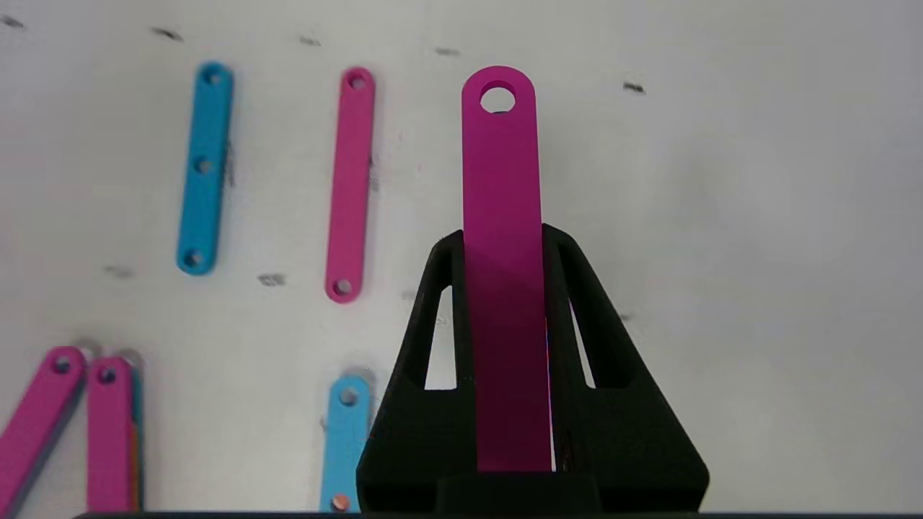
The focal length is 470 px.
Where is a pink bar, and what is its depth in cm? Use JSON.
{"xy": [357, 81], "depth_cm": 25.9}
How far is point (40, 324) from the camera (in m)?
0.245
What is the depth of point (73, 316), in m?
0.245
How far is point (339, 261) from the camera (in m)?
0.241
